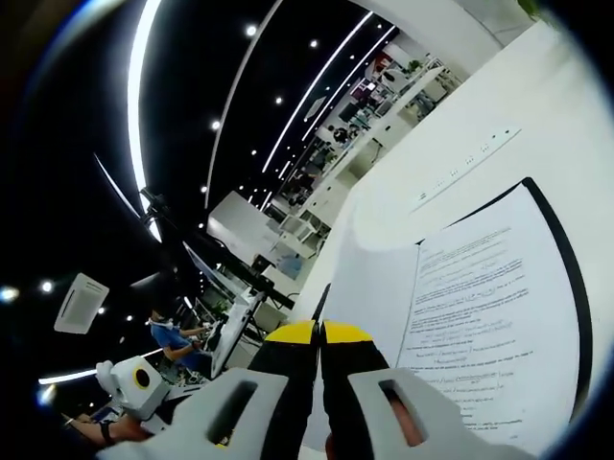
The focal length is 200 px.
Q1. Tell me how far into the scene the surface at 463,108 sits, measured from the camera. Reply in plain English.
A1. About 39.0 cm.

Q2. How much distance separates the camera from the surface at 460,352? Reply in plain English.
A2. Estimated at 11.9 cm.

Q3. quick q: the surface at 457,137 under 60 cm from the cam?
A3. Yes

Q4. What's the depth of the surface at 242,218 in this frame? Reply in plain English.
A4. Approximately 455.3 cm.

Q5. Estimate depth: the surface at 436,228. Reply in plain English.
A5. About 27.6 cm from the camera.

